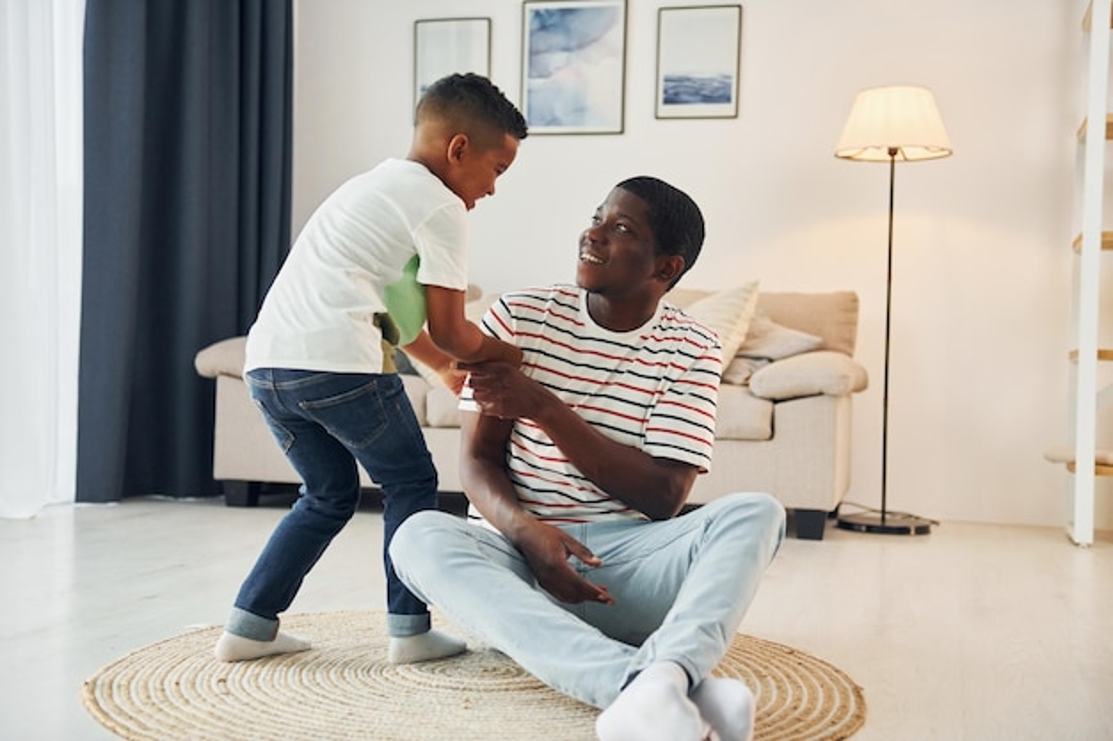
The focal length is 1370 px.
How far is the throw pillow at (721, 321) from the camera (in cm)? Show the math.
Endpoints: (697, 322), (756, 281)
Physical size ≈ 22.3 cm
Apparent size = √((756 - 697)² + (322 - 281)²) = 72 px
Depth = focal length × physical size / apparent size = 1370 × 22.3 / 72 = 424.3 cm
